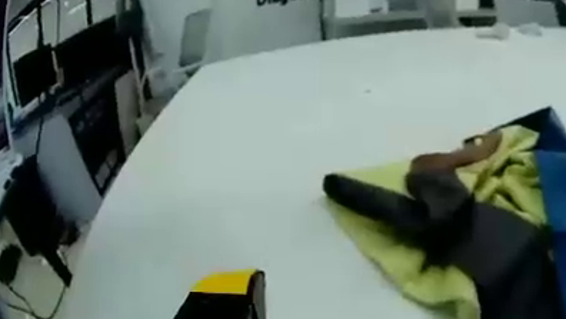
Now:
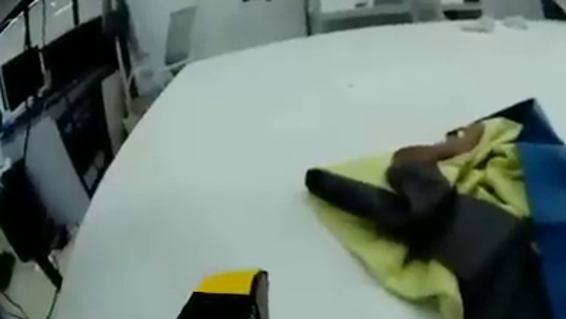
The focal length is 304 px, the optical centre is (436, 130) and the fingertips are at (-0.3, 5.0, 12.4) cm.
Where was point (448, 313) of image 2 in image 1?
out of view
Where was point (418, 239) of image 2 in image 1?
[436, 245]
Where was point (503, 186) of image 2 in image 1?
[521, 194]
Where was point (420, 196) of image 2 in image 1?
[439, 202]
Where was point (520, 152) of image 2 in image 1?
[538, 160]
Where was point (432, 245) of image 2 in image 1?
[450, 251]
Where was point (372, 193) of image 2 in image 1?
[390, 199]
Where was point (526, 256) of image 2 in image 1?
[543, 264]
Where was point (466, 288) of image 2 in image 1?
[484, 294]
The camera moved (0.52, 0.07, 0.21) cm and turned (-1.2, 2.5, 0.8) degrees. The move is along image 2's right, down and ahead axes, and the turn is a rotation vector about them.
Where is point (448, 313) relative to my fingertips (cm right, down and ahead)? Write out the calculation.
Match in image 1: out of view, so can't triangulate
Depth: about 16.4 cm
Right of the camera: about 0.7 cm
Down from the camera: about 11.3 cm
Offset = (right, down, depth) - fingertips = (0.7, 11.3, 16.4) - (-0.3, 5.0, 12.4) = (1.0, 6.3, 4.0) cm
If I closed now, would that point be between the fingertips? no
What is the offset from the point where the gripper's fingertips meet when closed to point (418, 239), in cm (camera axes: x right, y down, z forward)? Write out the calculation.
Match in image 1: (436, 245)
Lens distortion: small
Without the rotation = (436, 245) rotated by (1.2, -2.5, -0.8) degrees = (424, 238)
Shift in x = 424 - 418 = 6 px, too small to triangulate
Depth: about 22.8 cm
Right of the camera: about -1.5 cm
Down from the camera: about 8.5 cm
Offset = (right, down, depth) - fingertips = (-1.5, 8.5, 22.8) - (-0.3, 5.0, 12.4) = (-1.2, 3.5, 10.4) cm
If I closed now, would that point be between the fingertips? no
